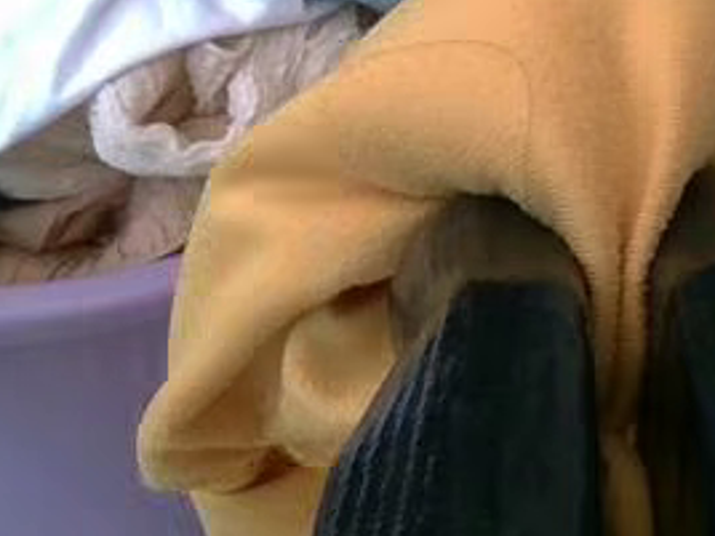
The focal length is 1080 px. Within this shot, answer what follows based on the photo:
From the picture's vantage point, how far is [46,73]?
1.049 feet

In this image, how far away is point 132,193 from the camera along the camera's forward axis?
35.3 centimetres

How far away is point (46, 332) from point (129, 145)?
58mm

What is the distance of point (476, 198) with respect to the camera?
8.5 cm

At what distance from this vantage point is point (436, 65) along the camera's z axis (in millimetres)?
86

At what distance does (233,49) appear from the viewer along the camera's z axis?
1.070 feet

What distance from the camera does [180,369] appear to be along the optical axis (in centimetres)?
11.0

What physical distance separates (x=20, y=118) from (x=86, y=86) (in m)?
0.022

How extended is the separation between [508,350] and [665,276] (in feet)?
0.047

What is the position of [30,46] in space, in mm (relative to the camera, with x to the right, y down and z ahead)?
(-92, -64, 321)

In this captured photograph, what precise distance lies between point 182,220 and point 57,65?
0.191 feet

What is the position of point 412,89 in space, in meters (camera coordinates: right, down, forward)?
(0.004, -0.014, 0.086)

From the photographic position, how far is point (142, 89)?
0.319m

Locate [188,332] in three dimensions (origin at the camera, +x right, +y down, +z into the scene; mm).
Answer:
(-16, 6, 110)

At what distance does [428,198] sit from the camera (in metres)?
0.089

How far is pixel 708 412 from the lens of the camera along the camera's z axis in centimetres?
6.3

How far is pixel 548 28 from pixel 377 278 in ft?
0.087

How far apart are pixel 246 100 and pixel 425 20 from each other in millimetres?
237
